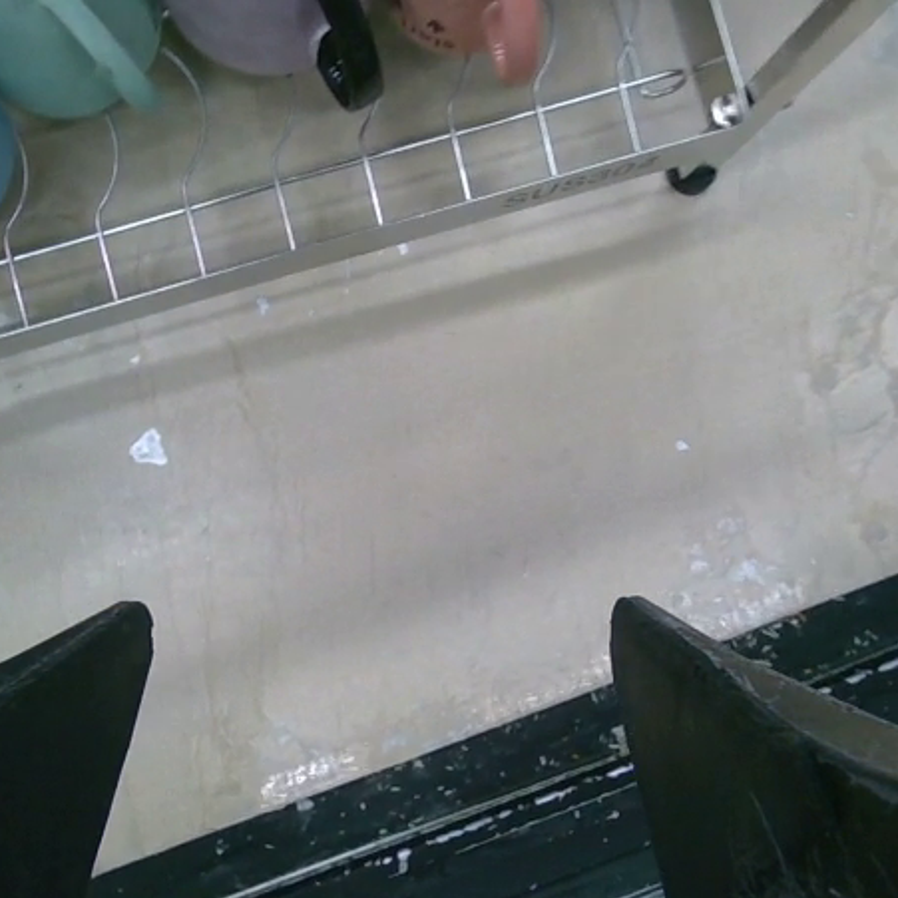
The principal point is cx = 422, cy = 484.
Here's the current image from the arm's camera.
Operator: Starting at the gripper's fingertips, how far do you go along each camera axis (x right, y up, z backward) to get to the cup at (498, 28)? Answer in centimetres as x, y, z.
Robot: (3.6, 19.1, -13.2)
Operator: What would the coordinates of the mug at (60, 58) be in the camera's reference frame (x right, y up, z backward), in centimetres?
Robot: (-13.4, 15.8, -28.4)
